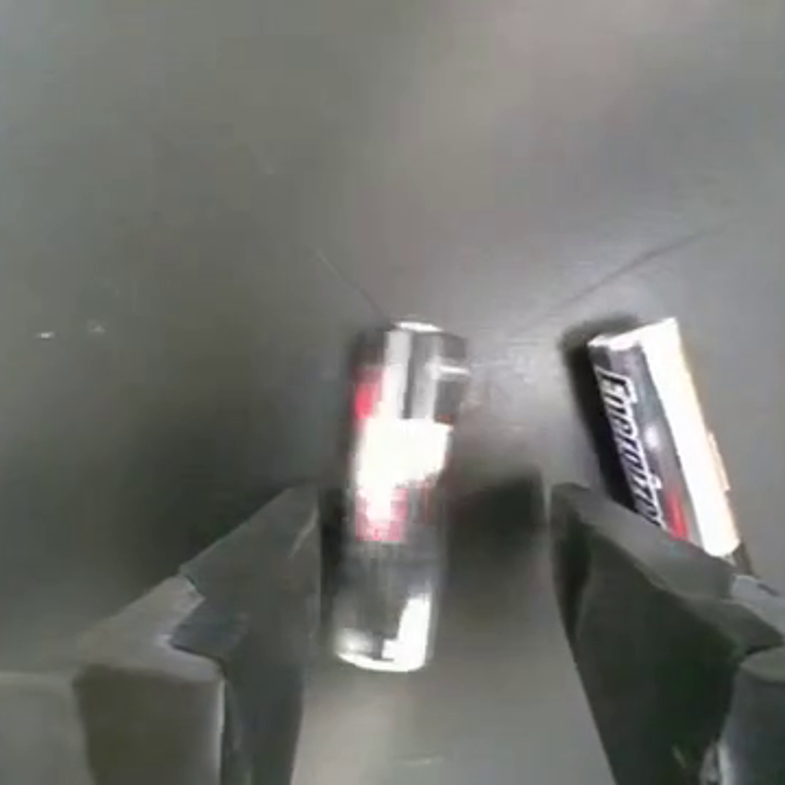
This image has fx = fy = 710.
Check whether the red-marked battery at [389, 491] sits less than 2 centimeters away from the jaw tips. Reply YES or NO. YES
